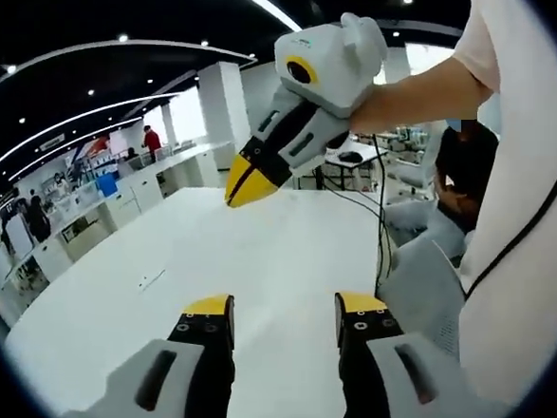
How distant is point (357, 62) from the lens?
10.5 centimetres

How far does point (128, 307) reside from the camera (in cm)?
39.4

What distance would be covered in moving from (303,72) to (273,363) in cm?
39.8

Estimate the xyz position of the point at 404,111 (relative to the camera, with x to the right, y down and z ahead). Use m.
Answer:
(0.133, -0.101, 0.164)

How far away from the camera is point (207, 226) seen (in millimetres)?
749

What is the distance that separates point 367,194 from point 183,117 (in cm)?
569.9

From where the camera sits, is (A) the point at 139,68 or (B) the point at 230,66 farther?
(B) the point at 230,66

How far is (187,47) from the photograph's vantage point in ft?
7.858

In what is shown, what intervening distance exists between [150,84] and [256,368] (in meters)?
5.656

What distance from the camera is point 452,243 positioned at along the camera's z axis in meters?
0.628

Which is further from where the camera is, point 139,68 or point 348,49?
point 139,68

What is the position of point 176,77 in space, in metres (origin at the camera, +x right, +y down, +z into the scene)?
(-2.612, -3.268, 3.788)

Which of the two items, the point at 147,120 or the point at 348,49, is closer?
the point at 348,49

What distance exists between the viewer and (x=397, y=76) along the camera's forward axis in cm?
309.4

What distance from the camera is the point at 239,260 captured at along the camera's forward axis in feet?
1.786

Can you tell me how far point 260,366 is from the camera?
0.888ft

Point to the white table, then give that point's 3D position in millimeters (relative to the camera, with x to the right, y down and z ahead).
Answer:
(258, 258), at (-55, 137, 543)

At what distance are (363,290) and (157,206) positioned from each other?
1.145m
